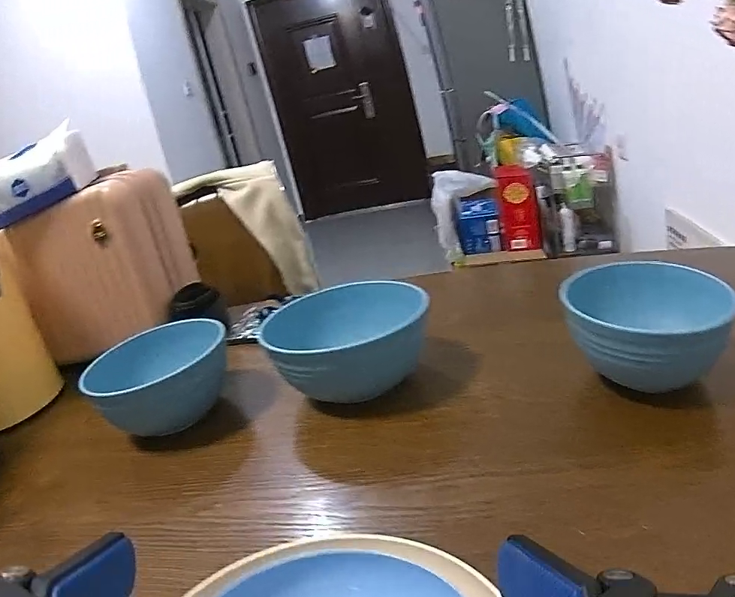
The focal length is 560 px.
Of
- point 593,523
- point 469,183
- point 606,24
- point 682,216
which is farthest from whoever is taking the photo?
point 469,183

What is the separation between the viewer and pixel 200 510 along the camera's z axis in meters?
0.393

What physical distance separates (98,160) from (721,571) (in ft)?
10.623

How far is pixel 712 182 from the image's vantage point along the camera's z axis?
119.1 centimetres

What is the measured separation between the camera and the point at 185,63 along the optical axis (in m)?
3.318

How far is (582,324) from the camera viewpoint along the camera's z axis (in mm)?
408

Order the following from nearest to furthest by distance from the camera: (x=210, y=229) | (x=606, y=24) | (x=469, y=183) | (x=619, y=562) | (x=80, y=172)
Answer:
(x=619, y=562) < (x=80, y=172) < (x=210, y=229) < (x=606, y=24) < (x=469, y=183)

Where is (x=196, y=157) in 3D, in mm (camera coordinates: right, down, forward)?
(-1030, -909, 3295)

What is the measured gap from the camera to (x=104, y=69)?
2651mm

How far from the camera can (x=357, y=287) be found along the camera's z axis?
1.879 feet

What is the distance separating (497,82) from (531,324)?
110.70 inches

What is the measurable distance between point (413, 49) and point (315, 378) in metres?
4.796

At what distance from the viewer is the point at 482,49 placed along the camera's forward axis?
2.951 metres

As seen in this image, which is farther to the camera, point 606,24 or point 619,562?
point 606,24

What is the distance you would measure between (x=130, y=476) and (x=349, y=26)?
16.136ft

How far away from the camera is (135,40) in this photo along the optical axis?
2.655 meters

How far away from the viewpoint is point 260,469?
431 millimetres

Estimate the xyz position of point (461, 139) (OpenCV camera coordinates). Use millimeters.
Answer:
(551, -946, 3168)

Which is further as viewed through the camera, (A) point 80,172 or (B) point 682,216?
(B) point 682,216

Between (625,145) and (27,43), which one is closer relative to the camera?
(625,145)

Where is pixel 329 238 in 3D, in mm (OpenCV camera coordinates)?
(-303, -486, 4522)

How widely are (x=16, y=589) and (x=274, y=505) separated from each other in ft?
1.099

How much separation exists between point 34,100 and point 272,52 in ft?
8.296
